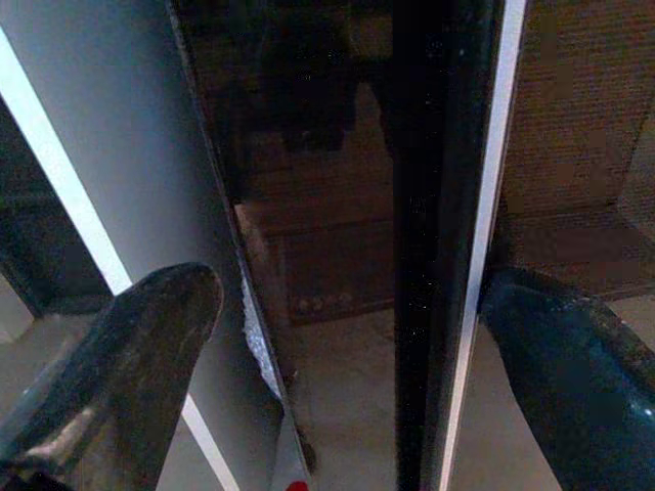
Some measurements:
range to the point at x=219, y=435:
432 mm
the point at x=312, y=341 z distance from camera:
126 mm
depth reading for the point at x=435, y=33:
77 mm
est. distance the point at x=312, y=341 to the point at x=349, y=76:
78 mm
